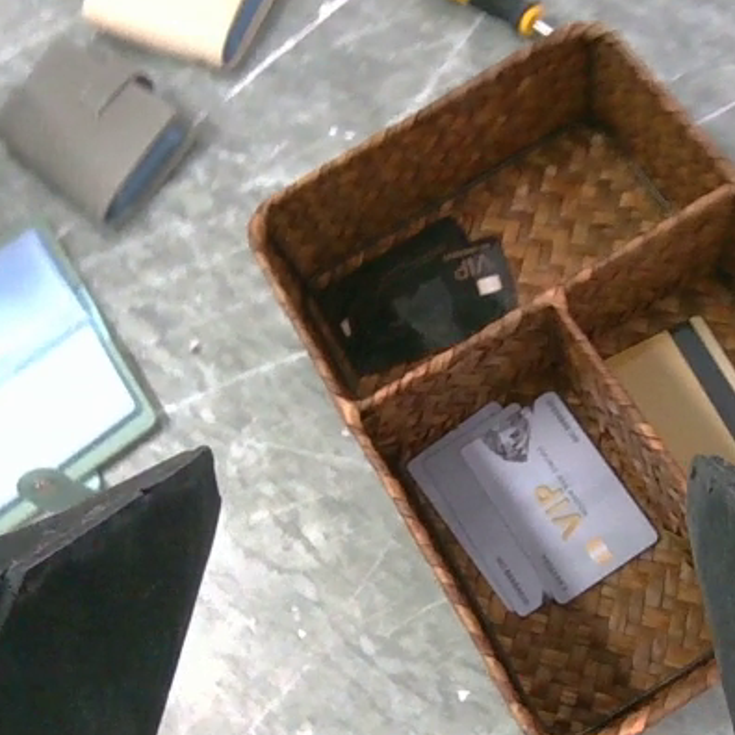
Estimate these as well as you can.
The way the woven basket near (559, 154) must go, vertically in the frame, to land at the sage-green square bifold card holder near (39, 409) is down.
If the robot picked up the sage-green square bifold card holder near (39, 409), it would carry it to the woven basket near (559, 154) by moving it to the right in the frame.
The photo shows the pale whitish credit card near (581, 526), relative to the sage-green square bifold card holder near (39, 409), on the right.
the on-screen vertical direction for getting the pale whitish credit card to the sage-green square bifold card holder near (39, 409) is up
